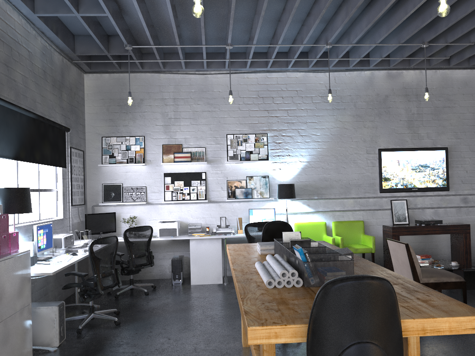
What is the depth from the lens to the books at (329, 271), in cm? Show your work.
Edges: (318, 271), (345, 271)
Real span parallel to the image plane ≈ 17.6 cm
Apparent span = 345 − 318 = 27 px
Focal length ≈ 410 px
Distance from the camera = focal length × real span / apparent span = 410 × 17.6 / 27 = 267.3 cm
